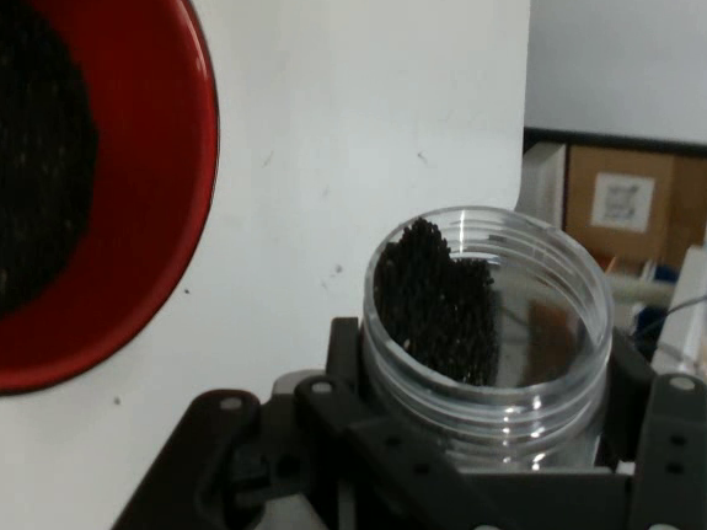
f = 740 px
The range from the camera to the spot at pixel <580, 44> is 1151 millimeters.
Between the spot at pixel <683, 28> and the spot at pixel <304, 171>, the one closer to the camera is the spot at pixel <304, 171>.
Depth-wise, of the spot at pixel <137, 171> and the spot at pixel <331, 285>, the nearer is the spot at pixel <137, 171>.
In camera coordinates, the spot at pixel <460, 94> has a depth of 658 millimeters.
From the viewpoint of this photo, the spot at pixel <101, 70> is 285 millimeters away.
